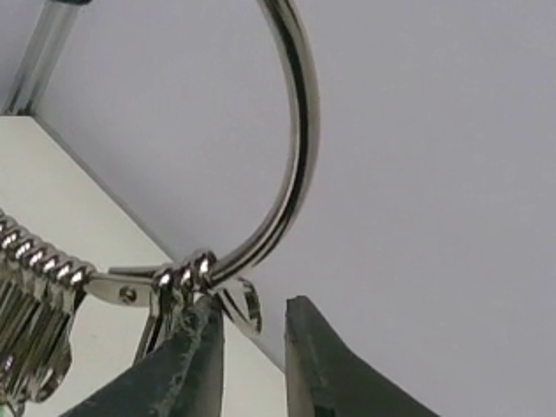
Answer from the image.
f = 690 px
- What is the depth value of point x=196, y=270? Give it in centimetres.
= 14.8
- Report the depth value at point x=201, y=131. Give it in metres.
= 0.797
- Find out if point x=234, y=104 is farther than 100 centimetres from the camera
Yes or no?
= No
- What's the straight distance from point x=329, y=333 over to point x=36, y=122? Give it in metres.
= 0.888
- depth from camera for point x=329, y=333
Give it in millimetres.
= 119
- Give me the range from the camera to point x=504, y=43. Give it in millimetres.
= 620
